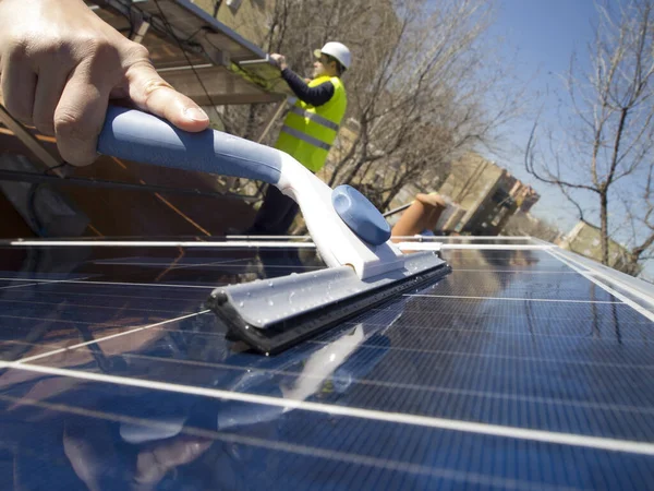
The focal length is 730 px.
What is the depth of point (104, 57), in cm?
71.8
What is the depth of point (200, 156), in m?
0.73
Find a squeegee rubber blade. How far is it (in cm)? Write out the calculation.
Position in the image: (316, 316)
Opposite edges: (229, 336), (449, 271)
Span in the image = sqrt((449 - 229)^2 + (336 - 271)^2) = 229 px
Real span: about 17.0 cm
Depth = focal length * real span / span in the image = 730 * 17.0 / 229 = 54.2 cm
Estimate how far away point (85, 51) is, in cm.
70.5
